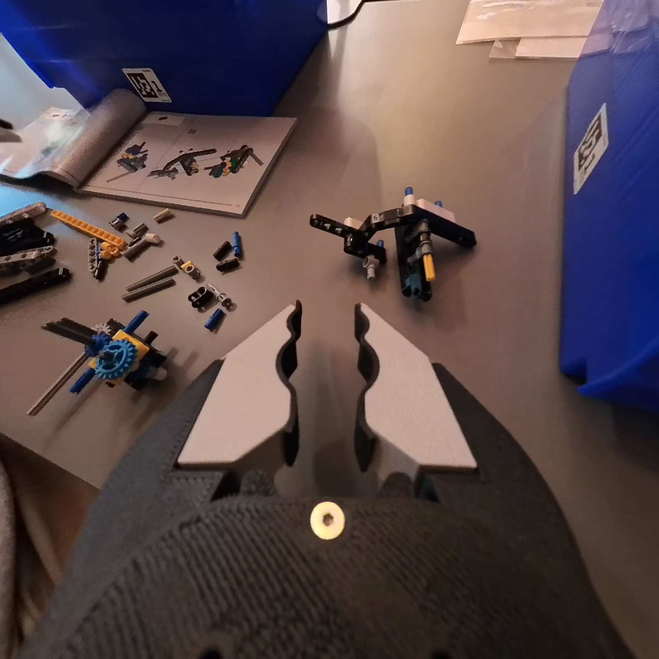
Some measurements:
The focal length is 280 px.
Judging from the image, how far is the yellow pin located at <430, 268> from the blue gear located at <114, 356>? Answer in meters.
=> Roughly 0.174 metres.
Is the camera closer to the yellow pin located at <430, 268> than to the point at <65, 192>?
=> Yes.
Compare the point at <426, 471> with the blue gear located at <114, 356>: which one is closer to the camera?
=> The point at <426, 471>.
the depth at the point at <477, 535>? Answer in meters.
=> Roughly 0.048 metres.
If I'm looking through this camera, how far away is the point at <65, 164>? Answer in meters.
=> Roughly 0.260 metres.
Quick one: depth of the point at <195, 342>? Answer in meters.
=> Roughly 0.186 metres.
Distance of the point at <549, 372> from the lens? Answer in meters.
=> Roughly 0.145 metres.
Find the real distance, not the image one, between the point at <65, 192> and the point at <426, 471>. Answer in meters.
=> Roughly 0.405 metres.
